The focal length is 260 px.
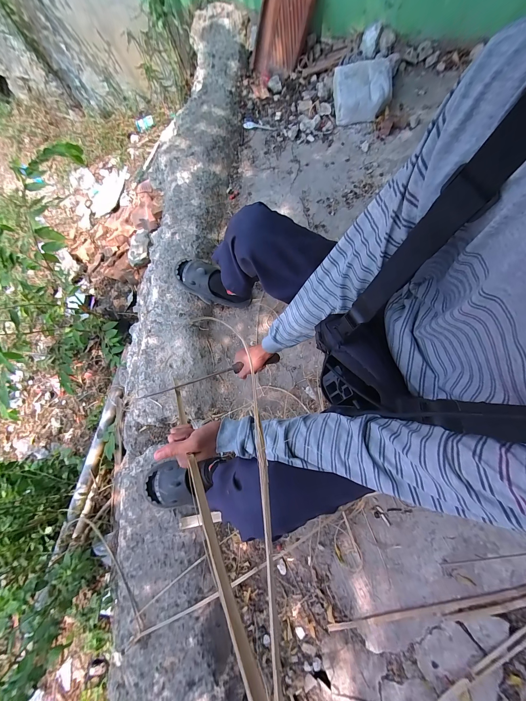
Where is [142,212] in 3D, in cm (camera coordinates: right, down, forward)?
(-74.5, -85.3, 159.1)

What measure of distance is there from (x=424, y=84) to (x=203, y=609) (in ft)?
7.377

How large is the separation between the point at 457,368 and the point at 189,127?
4.641 ft

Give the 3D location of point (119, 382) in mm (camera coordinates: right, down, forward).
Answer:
(-614, 135, 1100)

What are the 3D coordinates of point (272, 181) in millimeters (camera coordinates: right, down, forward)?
(42, -757, 1150)

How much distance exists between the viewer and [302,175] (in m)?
1.147

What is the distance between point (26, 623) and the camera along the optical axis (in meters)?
0.725

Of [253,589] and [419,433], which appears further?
[253,589]

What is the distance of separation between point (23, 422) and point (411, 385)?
2.058 meters

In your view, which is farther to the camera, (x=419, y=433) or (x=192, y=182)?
(x=192, y=182)

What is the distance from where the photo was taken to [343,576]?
799mm

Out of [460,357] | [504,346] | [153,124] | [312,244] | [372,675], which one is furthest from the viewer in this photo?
[153,124]

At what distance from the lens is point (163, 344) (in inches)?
36.94

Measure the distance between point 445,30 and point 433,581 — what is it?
7.071 feet

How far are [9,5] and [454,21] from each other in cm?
228.8

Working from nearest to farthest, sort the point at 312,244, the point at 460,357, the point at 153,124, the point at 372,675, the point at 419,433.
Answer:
the point at 419,433 < the point at 460,357 < the point at 312,244 < the point at 372,675 < the point at 153,124

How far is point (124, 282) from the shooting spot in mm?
1504

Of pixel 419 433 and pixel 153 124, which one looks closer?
pixel 419 433

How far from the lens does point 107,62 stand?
159.4cm

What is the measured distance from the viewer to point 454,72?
1185 mm

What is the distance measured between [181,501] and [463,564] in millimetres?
835

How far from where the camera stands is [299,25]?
1.114 m

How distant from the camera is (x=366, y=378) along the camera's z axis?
0.428 meters
